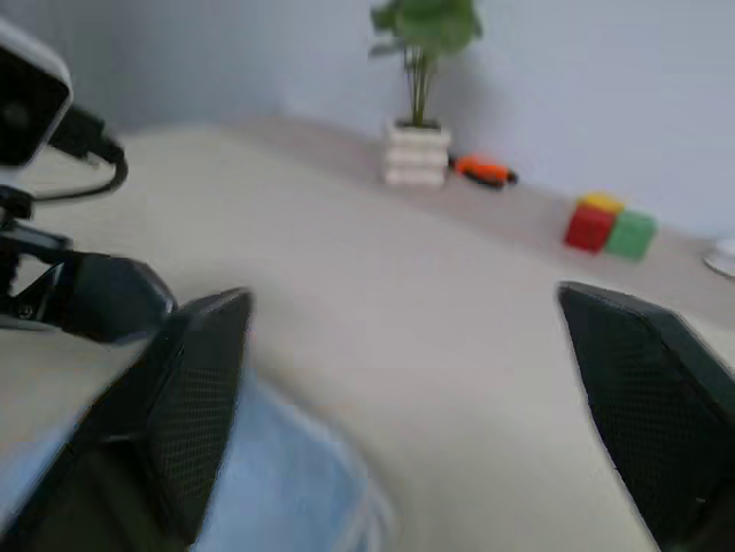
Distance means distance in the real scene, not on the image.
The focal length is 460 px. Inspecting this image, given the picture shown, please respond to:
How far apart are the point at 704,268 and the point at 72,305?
0.57m

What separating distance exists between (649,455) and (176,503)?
7.1 centimetres

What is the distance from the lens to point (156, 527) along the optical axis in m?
0.06

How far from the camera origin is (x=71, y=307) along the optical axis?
16.1 cm

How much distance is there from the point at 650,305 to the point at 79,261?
174mm

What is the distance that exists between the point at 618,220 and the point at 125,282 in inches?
19.13

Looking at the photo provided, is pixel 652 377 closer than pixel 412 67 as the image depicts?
Yes

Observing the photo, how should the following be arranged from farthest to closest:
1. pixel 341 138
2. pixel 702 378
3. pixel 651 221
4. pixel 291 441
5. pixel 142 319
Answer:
pixel 341 138 > pixel 651 221 > pixel 291 441 > pixel 142 319 > pixel 702 378

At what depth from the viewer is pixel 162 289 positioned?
15.3 centimetres

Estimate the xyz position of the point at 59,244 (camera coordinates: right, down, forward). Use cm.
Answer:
(-11.0, -1.1, 16.2)

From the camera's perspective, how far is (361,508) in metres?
0.21

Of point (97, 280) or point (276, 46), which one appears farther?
point (276, 46)

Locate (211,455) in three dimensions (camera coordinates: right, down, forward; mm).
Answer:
(-25, 30, 75)

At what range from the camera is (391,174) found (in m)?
0.62

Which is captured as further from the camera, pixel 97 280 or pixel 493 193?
pixel 493 193

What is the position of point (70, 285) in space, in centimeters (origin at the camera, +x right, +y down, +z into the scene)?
(-10.5, 0.4, 16.2)

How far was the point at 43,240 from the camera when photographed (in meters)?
0.16

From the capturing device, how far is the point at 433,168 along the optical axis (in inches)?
24.81

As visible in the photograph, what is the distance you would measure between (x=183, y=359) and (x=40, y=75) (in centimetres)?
15.0

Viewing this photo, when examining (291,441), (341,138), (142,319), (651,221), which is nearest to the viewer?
(142,319)

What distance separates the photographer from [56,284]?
0.16 meters

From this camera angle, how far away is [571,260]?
18.93 inches

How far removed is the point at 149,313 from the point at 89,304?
0.091 ft
